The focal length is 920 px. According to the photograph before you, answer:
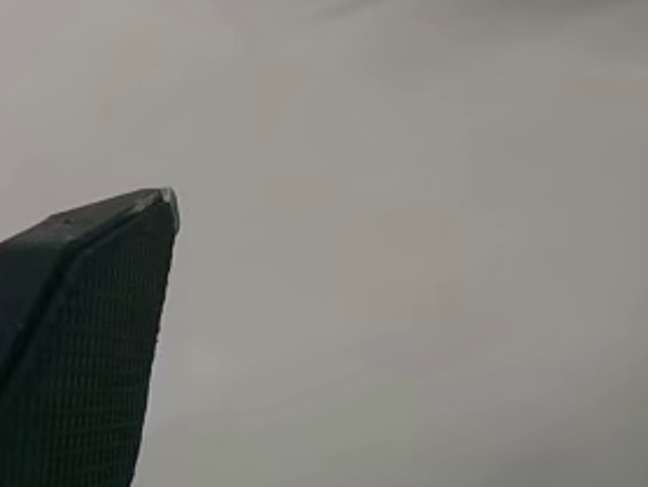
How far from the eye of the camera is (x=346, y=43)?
0.747 ft

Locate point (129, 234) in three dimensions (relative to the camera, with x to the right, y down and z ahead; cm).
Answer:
(-1.8, -0.1, 8.9)

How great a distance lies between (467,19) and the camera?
236mm

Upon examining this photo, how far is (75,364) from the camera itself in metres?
0.08

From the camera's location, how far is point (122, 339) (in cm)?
8.7

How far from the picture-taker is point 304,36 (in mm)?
228

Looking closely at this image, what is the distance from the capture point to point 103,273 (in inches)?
3.27

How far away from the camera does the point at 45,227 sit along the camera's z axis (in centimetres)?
8.7

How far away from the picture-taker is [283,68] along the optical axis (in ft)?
0.72

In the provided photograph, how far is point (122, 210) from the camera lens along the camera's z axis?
90mm
